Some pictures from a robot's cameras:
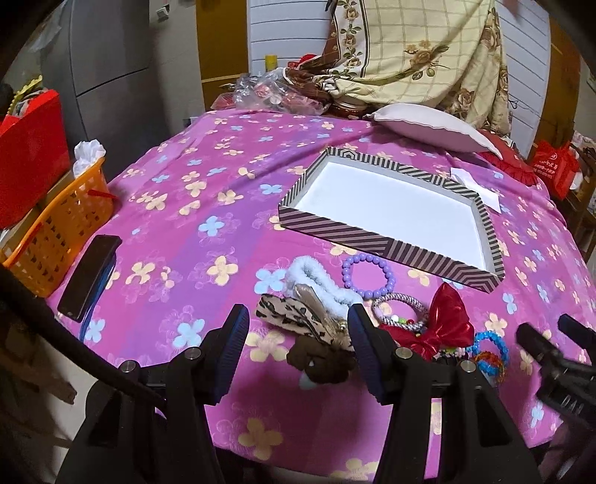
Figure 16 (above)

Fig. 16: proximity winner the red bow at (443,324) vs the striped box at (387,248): the red bow
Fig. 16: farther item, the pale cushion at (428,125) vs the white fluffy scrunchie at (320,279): the pale cushion
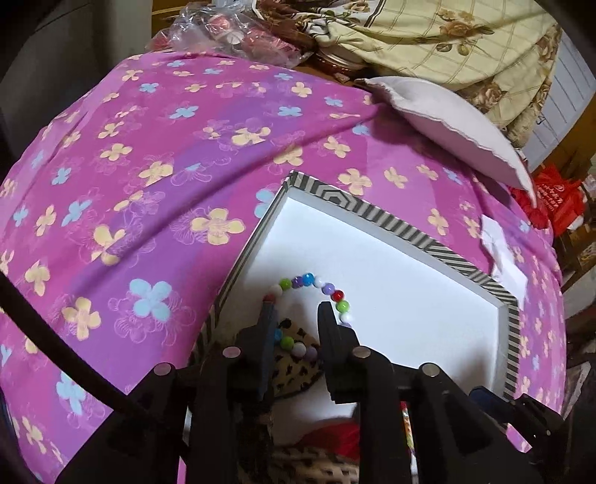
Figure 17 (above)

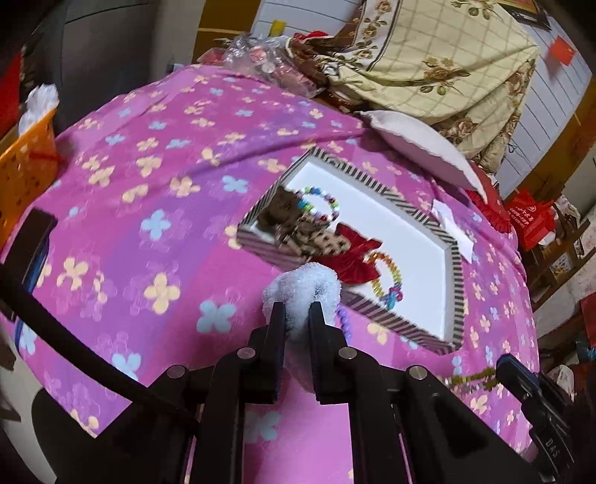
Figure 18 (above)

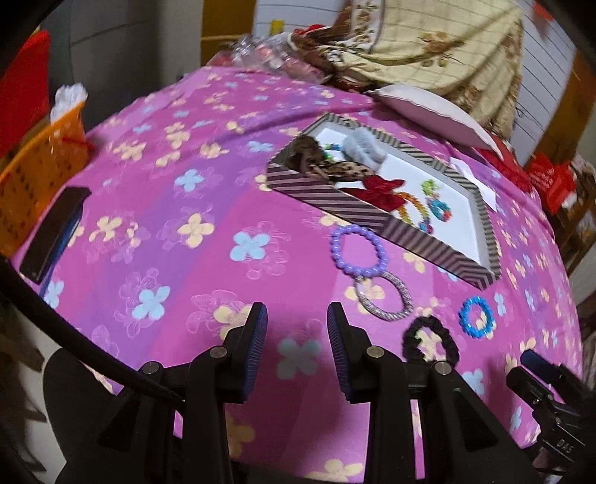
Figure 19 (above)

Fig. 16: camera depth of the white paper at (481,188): 0.390 m
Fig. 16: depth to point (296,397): 0.174 m
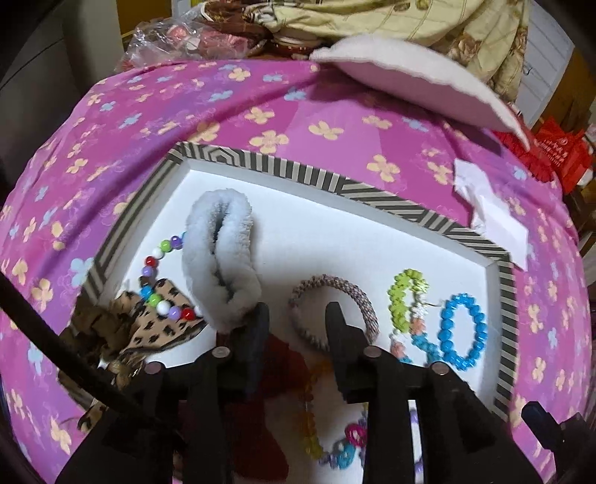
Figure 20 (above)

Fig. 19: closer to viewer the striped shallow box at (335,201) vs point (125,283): point (125,283)
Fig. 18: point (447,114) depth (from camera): 0.640 m
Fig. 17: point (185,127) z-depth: 0.237 m
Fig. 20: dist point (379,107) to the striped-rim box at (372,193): 0.242 m
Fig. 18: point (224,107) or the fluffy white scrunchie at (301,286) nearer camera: the fluffy white scrunchie at (301,286)
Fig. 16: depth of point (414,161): 0.494 m
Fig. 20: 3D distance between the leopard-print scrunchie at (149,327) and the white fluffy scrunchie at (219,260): 0.071 m
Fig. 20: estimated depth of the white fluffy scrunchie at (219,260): 0.112 m
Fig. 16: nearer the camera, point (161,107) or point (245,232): point (245,232)
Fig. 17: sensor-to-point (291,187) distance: 0.200 m
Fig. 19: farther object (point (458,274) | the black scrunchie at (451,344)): point (458,274)
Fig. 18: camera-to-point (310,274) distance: 0.132 m
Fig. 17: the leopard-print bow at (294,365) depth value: 0.138 m
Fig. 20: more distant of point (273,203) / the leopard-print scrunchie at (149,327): point (273,203)
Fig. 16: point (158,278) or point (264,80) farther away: point (264,80)
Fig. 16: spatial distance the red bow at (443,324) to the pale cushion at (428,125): 0.537 m
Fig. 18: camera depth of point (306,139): 0.414 m
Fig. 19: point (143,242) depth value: 0.202 m
